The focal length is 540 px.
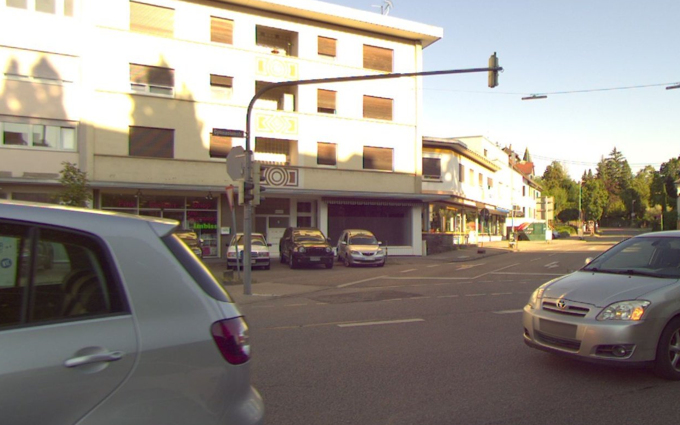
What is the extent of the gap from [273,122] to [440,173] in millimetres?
13829

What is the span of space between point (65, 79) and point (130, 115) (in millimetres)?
2837

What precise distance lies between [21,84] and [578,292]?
25334mm

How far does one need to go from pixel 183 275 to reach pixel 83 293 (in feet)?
3.35

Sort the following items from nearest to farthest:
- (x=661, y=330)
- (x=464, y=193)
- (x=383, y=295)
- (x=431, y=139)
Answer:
(x=661, y=330) < (x=383, y=295) < (x=431, y=139) < (x=464, y=193)

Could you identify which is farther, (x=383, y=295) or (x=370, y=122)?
(x=370, y=122)

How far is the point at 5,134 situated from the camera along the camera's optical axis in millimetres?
26933

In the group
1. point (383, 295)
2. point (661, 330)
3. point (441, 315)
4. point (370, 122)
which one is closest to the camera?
point (661, 330)

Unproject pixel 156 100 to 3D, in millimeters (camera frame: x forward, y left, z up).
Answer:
(26281, 8405, 4960)

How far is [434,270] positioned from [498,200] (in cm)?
3637

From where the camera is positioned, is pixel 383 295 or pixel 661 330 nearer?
pixel 661 330

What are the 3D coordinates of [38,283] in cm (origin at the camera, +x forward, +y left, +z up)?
(345, 178, -41)

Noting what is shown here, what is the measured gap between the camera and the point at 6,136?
26954 mm

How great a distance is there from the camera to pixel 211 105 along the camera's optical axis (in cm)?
2723

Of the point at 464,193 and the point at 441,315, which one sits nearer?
the point at 441,315

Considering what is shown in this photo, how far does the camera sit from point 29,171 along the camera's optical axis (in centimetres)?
2431

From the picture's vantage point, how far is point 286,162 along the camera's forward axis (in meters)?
28.6

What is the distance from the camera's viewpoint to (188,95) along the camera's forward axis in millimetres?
26819

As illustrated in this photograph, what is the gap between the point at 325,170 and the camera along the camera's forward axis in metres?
29.4

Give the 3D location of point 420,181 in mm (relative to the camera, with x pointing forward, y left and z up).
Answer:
(36749, -5594, 2023)

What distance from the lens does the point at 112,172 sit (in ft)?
83.7

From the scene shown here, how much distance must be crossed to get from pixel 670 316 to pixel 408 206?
26.3 meters

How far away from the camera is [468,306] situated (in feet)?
32.7
